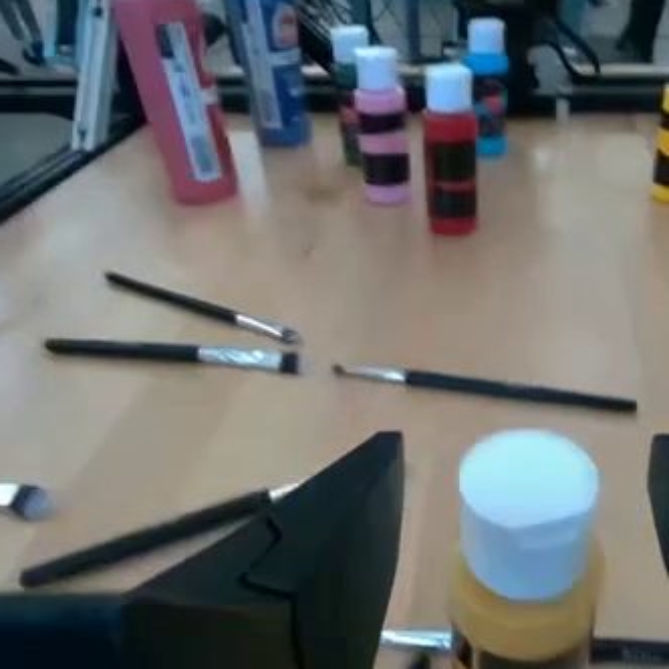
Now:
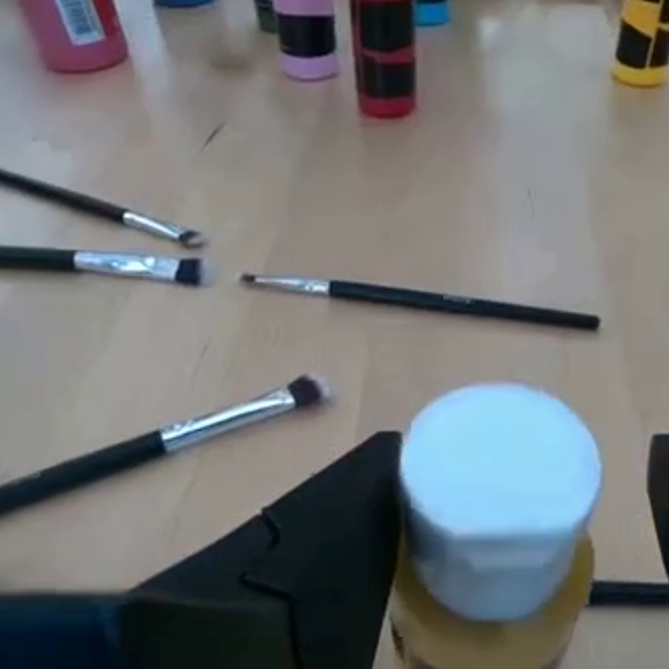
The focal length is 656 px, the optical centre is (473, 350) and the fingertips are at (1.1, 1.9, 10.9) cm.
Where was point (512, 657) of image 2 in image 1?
[548, 635]
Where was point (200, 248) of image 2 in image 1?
[298, 344]
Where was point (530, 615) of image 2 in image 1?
[566, 598]
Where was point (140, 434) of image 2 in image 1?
[252, 490]
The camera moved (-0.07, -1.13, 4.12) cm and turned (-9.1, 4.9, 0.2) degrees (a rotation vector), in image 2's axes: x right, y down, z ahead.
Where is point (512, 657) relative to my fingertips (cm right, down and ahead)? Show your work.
Same point in image 1: (548, 635)
Lens distortion: small
Without the rotation = (548, 635) rotated by (9.1, -4.9, -0.2) degrees = (490, 517)
Shift in y = 517 − 657 = -140 px
Pixels from centre = 517 − 350 = 167 px
Depth = (focal length × move down − pixels from centre × move ahead) / shift = (656 × (-1.13) − 167 × 4.12) / (-140) = (-741.28 − 688.04) / (-140) = -1429.32 / (-140) = 10.2 cm
Right of the camera = (x − centre x) × depth / focal length = (512 − 473) × 10.2 / 656 = 0.6 cm
Down from the camera = (y − centre y) × depth / focal length = (657 − 350) × 10.2 / 656 = 4.8 cm
From the fingertips = (right, down, depth) − fingertips = (0.6, 4.8, 10.2) − (1.1, 1.9, 10.9) = (-0.5, 2.9, -0.7) cm
If I closed now, would that point be between the fingertips? no
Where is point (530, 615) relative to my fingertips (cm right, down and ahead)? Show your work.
Same point in image 1: (566, 598)
Lens distortion: small
Without the rotation = (566, 598) rotated by (9.1, -4.9, -0.2) degrees = (507, 483)
Shift in y = 483 − 615 = -132 px
Pixels from centre = 483 − 350 = 133 px
Depth = (focal length × move down − pixels from centre × move ahead) / shift = (656 × (-1.13) − 133 × 4.12) / (-132) = (-741.28 − 547.96) / (-132) = -1289.24 / (-132) = 9.8 cm
Right of the camera = (x − centre x) × depth / focal length = (530 − 473) × 9.8 / 656 = 0.9 cm
Down from the camera = (y − centre y) × depth / focal length = (615 − 350) × 9.8 / 656 = 4.0 cm
From the fingertips = (right, down, depth) − fingertips = (0.9, 4.0, 9.8) − (1.1, 1.9, 10.9) = (-0.2, 2.1, -1.1) cm
If I closed now, would that point be between the fingertips? maybe
